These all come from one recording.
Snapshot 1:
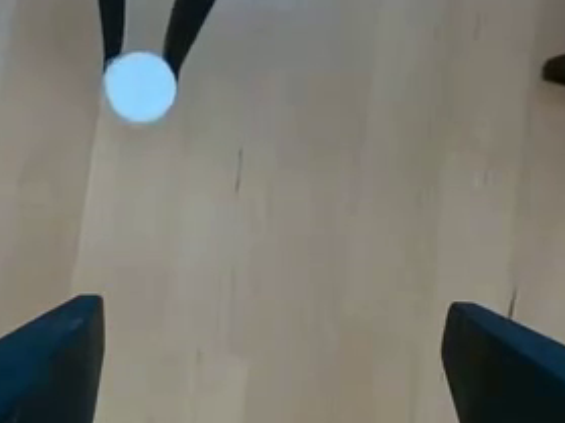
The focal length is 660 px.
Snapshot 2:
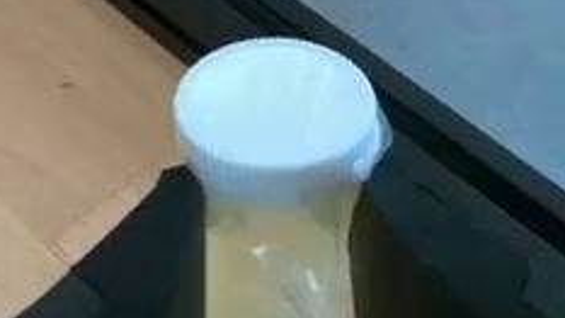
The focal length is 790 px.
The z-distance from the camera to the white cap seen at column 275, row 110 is 10.4 centimetres.
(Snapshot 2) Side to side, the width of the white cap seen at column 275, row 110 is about 2.7 centimetres.
